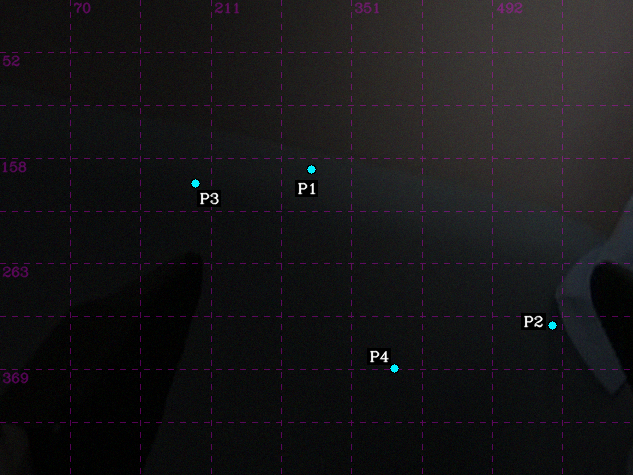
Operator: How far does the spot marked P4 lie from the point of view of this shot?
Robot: 76.1 cm
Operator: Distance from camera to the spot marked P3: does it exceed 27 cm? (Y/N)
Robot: Y
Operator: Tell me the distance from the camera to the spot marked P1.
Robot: 70.7 cm
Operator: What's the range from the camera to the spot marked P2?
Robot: 77.6 cm
